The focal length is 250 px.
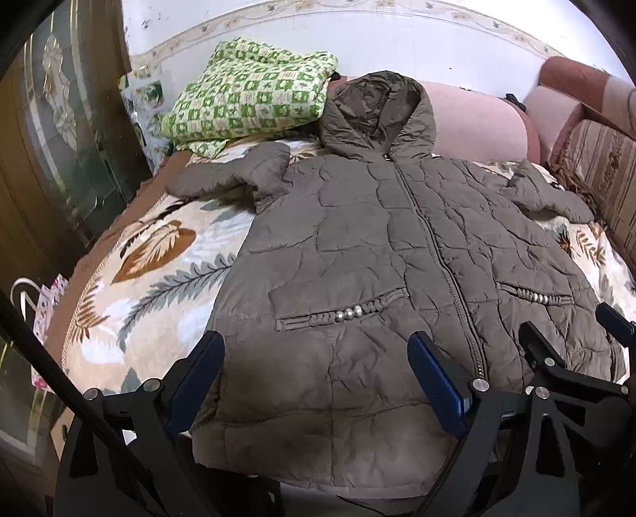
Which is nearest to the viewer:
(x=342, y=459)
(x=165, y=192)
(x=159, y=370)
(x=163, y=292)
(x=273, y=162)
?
(x=342, y=459)

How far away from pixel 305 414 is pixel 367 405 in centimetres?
5.1

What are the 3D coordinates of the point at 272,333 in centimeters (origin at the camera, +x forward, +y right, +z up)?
(22.6, -4.2, -6.6)

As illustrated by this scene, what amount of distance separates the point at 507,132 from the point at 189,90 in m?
1.07

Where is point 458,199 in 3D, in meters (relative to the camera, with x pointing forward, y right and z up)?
(0.385, 0.261, 0.121)

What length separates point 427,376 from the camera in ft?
0.28

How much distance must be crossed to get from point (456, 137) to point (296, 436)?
0.80 metres

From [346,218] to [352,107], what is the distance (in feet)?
1.26

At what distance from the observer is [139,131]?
0.72 m

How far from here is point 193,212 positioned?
0.44m

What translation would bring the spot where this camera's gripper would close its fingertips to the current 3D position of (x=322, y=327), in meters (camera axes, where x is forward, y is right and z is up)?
(0.104, 0.006, -0.026)

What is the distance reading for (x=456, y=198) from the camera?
38.8cm

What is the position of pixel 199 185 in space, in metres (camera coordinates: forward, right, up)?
(0.464, -0.252, 0.172)

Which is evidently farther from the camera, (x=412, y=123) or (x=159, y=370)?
(x=412, y=123)

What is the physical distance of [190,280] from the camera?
12.33 inches

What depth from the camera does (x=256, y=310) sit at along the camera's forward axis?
24.3 centimetres

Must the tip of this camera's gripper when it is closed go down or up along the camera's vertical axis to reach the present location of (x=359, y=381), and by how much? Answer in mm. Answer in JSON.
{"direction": "down", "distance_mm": 66}

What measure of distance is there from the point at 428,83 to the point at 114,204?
1.34 m

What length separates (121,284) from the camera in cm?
31.7

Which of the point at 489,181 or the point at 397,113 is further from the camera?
the point at 397,113

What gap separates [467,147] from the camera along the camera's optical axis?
58.6 cm

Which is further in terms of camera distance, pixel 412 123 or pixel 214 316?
pixel 412 123

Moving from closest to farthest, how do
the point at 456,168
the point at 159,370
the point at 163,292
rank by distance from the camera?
the point at 159,370, the point at 163,292, the point at 456,168

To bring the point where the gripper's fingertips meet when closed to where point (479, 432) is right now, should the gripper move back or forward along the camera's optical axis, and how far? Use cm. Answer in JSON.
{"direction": "back", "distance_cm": 8.7}

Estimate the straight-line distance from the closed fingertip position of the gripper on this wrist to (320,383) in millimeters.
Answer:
93

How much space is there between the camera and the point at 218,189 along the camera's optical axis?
416mm

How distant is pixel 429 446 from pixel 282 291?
20.8 cm
